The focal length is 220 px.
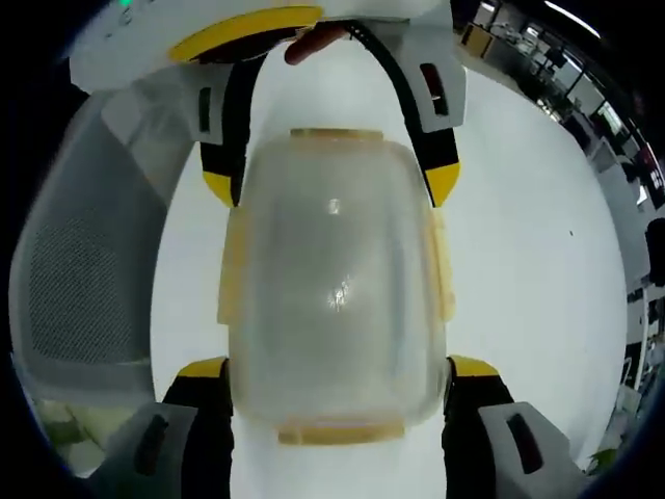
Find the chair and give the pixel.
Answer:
(78,270)

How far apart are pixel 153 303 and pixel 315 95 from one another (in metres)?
0.322

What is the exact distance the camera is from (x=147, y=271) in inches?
6.96

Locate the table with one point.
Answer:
[540,270]

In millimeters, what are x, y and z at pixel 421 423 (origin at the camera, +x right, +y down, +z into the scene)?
(75, 147, 141)

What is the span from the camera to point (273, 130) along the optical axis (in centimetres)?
22.0

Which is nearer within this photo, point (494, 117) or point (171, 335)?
point (171, 335)

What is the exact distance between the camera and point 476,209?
0.669ft

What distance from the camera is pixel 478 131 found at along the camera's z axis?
0.250 m

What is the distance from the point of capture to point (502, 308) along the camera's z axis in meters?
0.174

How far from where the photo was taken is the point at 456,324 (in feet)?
0.552

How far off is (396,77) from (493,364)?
0.240m

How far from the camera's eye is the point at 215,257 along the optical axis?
0.175 meters

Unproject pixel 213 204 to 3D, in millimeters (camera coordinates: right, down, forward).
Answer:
(-122, -52, 190)

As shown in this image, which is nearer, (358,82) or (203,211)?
(203,211)

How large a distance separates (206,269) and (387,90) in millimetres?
338

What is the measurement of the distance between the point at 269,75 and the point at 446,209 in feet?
1.138

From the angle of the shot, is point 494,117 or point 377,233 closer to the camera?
point 377,233

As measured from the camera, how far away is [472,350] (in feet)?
0.530
